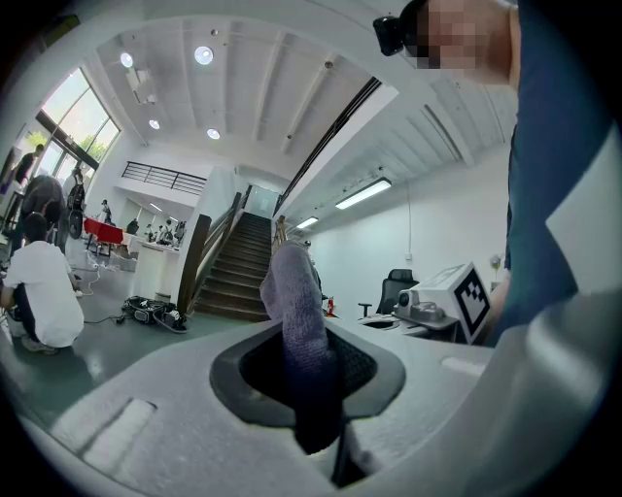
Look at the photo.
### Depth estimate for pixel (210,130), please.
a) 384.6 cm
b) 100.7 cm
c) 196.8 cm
a)

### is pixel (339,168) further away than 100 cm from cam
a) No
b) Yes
b)

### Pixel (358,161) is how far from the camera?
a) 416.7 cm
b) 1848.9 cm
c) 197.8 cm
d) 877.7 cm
c)

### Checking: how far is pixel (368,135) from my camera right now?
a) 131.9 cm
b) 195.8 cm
a)

